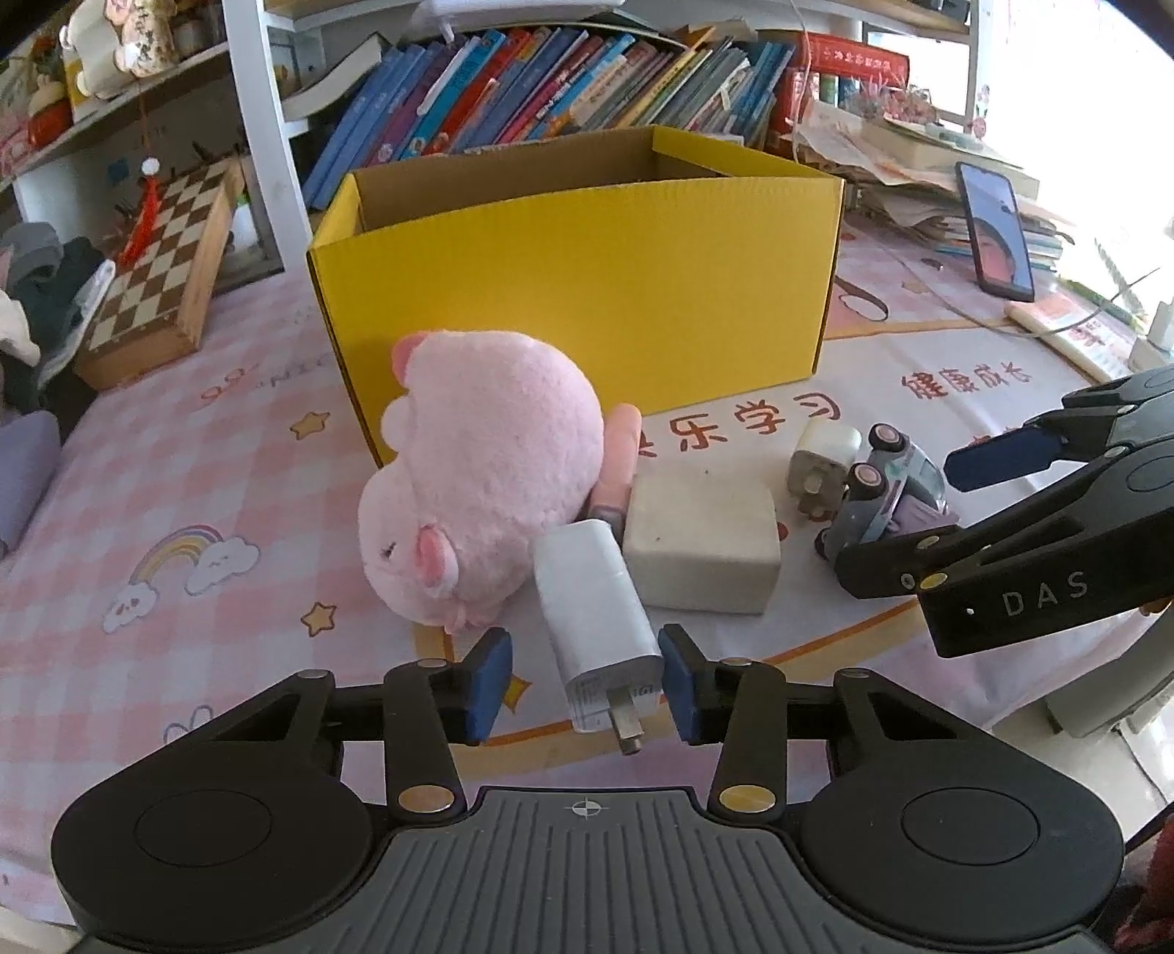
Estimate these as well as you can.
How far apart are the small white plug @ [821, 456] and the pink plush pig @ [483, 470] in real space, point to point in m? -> 0.133
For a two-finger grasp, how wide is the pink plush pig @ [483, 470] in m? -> 0.068
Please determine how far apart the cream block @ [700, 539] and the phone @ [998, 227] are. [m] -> 0.541
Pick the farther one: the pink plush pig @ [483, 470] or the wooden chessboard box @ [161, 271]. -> wooden chessboard box
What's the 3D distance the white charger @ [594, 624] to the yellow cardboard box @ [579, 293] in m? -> 0.137
